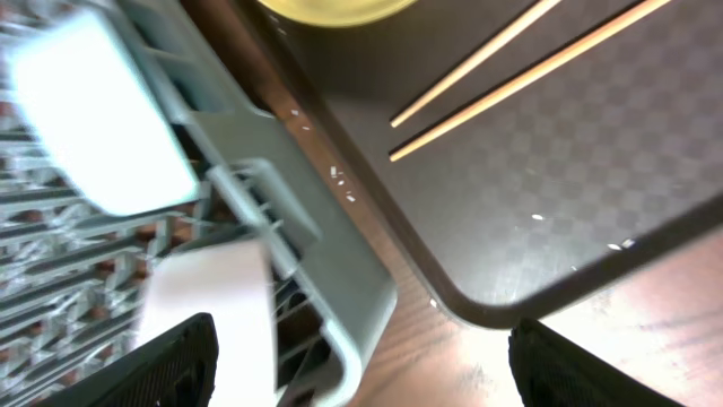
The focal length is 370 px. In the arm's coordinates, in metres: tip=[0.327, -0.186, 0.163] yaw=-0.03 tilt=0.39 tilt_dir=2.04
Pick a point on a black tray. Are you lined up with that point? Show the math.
Black tray: at (591, 154)
Spot straight below the gripper: (408, 223)
Error right in the picture: about 0.115 m
Error up in the picture: about 0.050 m
Picture right, in the arm's axes = (cos(yaw), sin(yaw)) = (cos(-0.03), sin(-0.03)) = (1.000, -0.030)
Picture up, in the arm's axes = (-sin(yaw), cos(yaw)) = (0.030, 1.000)
Move = error right * picture right + error up * picture up = 0.115 * (1.000, -0.030) + 0.050 * (0.030, 1.000) = (0.117, 0.047) m
Target = tip + move = (0.327, -0.186) + (0.117, 0.047) = (0.444, -0.139) m
Length of the move = sqrt(0.117^2 + 0.047^2) = 0.126 m
Lined up (within 0.02 m)? 0.126 >= 0.02, so no
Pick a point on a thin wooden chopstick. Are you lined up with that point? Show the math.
Thin wooden chopstick: at (556, 58)
Spot straight below the gripper: (408, 223)
Error right in the picture: about 0.090 m
Error up in the picture: about 0.110 m
Picture right, in the arm's axes = (cos(yaw), sin(yaw)) = (cos(-0.03), sin(-0.03)) = (1.000, -0.030)
Picture up, in the arm's axes = (-sin(yaw), cos(yaw)) = (0.030, 1.000)
Move = error right * picture right + error up * picture up = 0.090 * (1.000, -0.030) + 0.110 * (0.030, 1.000) = (0.093, 0.107) m
Target = tip + move = (0.327, -0.186) + (0.093, 0.107) = (0.420, -0.079) m
Length of the move = sqrt(0.093^2 + 0.107^2) = 0.142 m
Lined up (within 0.02 m)? 0.142 >= 0.02, so no
